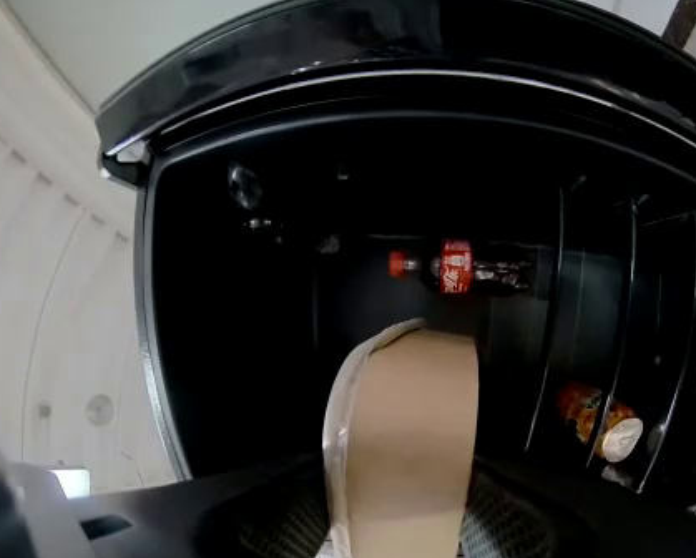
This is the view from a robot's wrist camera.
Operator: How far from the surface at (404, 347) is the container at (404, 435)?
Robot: 34mm
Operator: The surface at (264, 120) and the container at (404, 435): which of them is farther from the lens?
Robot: the surface at (264, 120)
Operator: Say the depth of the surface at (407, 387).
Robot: 79mm
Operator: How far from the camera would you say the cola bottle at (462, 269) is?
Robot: 256mm
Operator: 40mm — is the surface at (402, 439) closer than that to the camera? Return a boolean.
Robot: false
